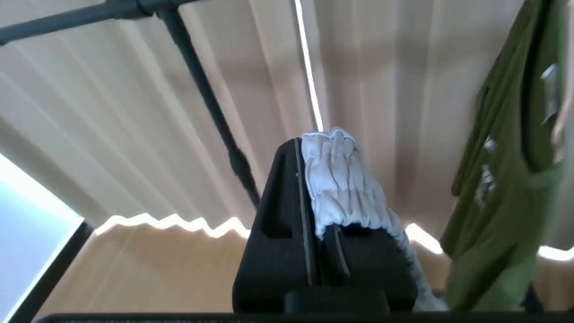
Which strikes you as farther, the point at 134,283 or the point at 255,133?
the point at 134,283

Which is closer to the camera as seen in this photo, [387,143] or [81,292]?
[387,143]

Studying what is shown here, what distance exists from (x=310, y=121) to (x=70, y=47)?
69.7 cm

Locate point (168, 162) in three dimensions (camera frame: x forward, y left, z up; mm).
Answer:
(1134, 455, -3)

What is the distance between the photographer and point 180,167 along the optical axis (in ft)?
3.761

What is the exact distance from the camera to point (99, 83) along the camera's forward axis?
2.883 feet

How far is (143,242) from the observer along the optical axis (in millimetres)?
1462

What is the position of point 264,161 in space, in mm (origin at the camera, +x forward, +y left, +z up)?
(1029, 72, 1)

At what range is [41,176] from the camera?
4.422 feet

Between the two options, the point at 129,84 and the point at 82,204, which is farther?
the point at 82,204

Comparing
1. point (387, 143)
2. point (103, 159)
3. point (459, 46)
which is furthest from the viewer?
point (103, 159)

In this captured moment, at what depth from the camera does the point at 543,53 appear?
1.190 ft

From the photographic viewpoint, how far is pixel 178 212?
1417mm

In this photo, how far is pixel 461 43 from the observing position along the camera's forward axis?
604 millimetres

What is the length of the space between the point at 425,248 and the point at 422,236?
0.158 feet

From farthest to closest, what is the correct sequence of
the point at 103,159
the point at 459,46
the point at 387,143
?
the point at 103,159 > the point at 387,143 > the point at 459,46

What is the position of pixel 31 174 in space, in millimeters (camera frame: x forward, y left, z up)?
(1332, 1176, -58)

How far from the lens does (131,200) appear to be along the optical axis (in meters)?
1.414

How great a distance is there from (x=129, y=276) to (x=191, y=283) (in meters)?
0.335

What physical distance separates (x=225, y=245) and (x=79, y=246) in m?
0.826

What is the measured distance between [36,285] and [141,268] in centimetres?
46.0

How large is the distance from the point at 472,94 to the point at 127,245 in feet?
5.215

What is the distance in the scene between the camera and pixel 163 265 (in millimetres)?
1349
